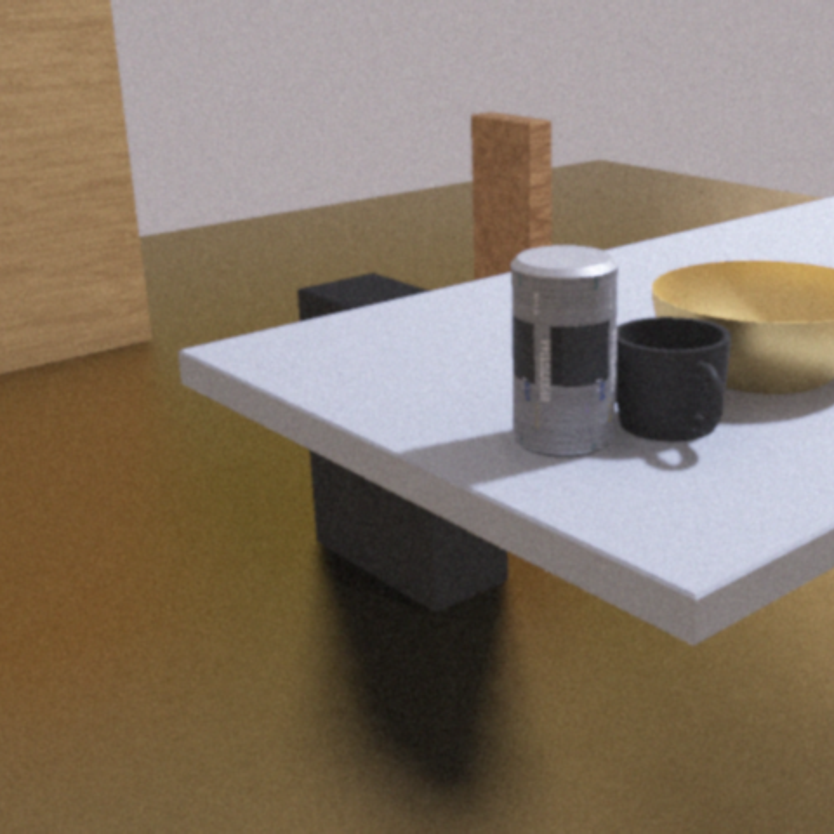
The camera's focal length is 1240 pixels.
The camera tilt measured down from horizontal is 21°.
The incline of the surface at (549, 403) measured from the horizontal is 90°.
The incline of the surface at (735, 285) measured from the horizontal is 73°.
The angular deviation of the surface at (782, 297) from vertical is 25°.
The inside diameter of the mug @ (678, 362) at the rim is 7 cm.
